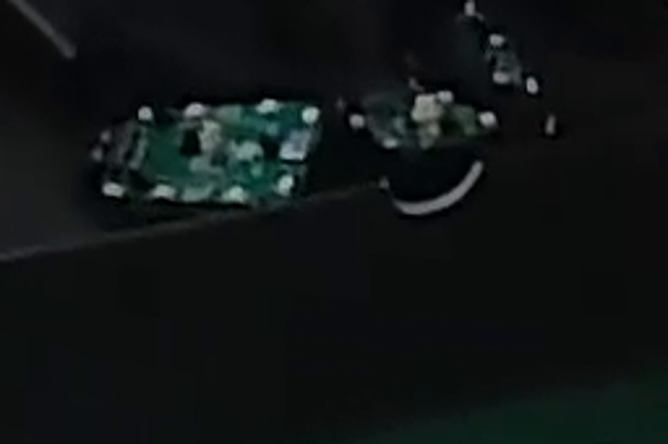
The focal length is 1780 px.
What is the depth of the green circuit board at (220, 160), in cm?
46.6
